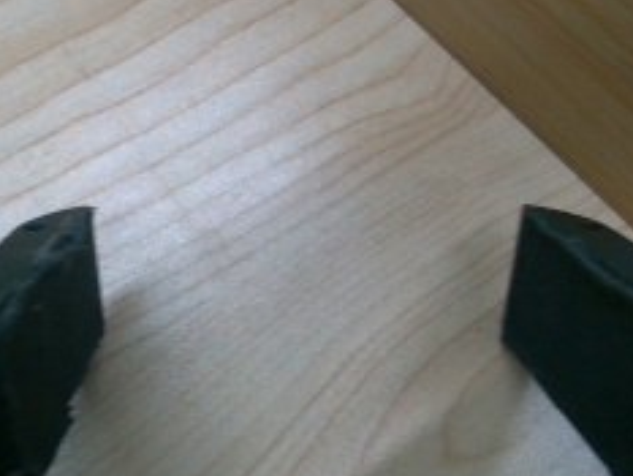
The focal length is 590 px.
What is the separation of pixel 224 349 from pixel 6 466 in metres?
0.042

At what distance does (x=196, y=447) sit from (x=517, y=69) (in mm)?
91

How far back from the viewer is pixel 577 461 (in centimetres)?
9.8

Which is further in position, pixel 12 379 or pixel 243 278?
pixel 243 278

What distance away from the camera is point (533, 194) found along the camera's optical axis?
118mm

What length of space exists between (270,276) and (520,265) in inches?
1.64

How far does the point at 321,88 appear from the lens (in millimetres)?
125

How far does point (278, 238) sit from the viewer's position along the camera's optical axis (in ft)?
0.359

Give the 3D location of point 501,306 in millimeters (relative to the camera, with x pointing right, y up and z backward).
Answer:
(33, -12, -108)

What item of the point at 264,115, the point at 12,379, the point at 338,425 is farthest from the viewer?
the point at 264,115

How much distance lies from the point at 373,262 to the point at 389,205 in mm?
13

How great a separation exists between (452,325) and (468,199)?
26mm

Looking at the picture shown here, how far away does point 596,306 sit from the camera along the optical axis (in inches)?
3.01

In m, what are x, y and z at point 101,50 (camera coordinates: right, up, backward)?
(-0.046, 0.040, -0.125)

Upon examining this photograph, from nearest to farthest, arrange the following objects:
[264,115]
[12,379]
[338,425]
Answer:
1. [12,379]
2. [338,425]
3. [264,115]

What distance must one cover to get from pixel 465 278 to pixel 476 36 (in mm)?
49

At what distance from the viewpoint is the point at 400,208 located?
0.375 feet

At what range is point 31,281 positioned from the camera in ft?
0.224

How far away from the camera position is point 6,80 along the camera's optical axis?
0.119 meters

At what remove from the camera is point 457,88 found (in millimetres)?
128

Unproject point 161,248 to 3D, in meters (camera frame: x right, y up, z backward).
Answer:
(-0.028, -0.002, -0.106)

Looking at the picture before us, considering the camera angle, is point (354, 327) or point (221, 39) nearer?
point (354, 327)
